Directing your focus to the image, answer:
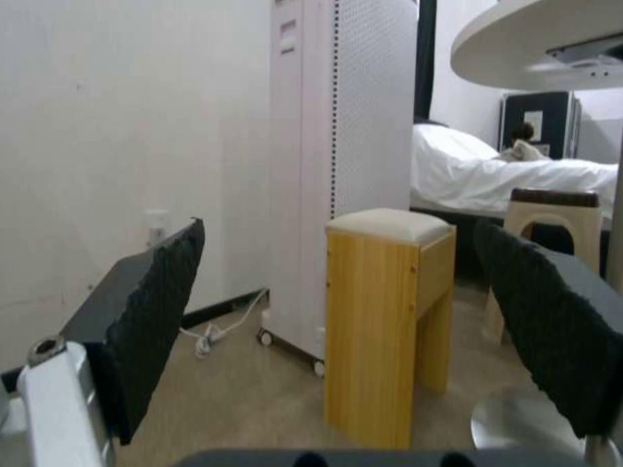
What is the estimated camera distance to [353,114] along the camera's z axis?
106.9 cm

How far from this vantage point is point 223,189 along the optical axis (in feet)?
4.913

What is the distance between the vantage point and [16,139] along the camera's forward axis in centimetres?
97.3

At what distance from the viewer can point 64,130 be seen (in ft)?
3.453

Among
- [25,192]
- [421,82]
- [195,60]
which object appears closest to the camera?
[25,192]

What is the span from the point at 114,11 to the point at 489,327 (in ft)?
5.520

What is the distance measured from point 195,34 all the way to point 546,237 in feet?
5.221

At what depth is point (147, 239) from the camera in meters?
1.279

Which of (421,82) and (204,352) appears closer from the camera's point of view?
(204,352)

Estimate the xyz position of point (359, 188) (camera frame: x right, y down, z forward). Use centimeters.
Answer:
(16.5, -11.5, 113.5)

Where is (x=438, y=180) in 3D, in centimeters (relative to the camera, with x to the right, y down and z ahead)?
(75.6, -23.8, 197.5)

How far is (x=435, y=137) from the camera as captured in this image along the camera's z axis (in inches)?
82.32

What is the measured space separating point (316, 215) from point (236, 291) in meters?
0.696

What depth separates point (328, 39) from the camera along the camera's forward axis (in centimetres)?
98.4

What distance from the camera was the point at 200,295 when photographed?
1.459 metres

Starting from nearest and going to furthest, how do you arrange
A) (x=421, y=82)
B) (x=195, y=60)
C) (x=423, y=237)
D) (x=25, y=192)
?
(x=423, y=237) → (x=25, y=192) → (x=195, y=60) → (x=421, y=82)

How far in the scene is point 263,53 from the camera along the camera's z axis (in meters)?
1.594

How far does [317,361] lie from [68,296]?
84.1 cm

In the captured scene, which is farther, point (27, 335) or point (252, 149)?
point (252, 149)

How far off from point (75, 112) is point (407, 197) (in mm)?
1221

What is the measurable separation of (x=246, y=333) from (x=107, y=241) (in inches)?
22.94

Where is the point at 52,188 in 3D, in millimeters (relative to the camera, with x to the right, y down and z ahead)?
(-812, -107, 1043)

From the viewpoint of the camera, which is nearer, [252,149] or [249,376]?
[249,376]
